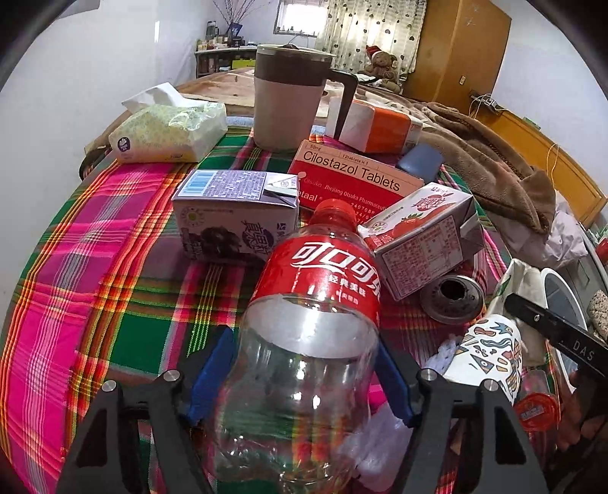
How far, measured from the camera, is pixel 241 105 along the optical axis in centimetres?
54.2

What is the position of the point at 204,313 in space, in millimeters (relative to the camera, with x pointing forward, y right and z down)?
(129, -57, 28)

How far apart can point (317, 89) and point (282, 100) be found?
0.041 metres

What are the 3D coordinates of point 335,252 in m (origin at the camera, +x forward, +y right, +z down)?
(0.097, 0.014, -0.006)

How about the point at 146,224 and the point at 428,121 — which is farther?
the point at 428,121

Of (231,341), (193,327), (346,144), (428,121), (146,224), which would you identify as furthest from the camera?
(428,121)

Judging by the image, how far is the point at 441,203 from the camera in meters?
0.113

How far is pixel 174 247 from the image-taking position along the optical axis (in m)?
0.153

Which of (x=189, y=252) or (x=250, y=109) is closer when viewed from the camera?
(x=189, y=252)

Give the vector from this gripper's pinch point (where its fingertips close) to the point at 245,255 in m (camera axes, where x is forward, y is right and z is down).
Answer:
(0.012, -0.034, -0.042)

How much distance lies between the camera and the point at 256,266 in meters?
0.150

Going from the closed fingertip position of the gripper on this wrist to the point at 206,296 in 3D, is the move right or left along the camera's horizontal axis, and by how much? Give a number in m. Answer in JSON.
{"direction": "left", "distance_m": 0.058}

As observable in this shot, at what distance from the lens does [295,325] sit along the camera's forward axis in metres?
0.076

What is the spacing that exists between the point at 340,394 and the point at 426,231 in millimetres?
88

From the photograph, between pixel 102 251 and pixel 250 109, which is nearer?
pixel 102 251

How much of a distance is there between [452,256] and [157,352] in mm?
176

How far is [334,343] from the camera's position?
0.074 meters

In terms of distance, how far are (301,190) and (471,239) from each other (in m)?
0.132

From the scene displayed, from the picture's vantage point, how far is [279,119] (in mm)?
226

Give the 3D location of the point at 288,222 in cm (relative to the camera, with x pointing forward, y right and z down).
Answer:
(12.2, -0.7, -2.3)

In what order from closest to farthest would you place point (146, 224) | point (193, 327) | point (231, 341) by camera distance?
point (231, 341)
point (193, 327)
point (146, 224)

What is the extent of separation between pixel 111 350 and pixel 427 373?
0.543 ft

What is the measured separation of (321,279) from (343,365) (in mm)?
32

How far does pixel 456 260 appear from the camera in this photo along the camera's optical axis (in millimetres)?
114

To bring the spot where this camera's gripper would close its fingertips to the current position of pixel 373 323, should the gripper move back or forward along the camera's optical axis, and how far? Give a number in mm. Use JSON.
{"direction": "back", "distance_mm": 44}

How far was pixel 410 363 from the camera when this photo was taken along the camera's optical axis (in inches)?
3.13

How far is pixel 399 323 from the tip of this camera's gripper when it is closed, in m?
0.067
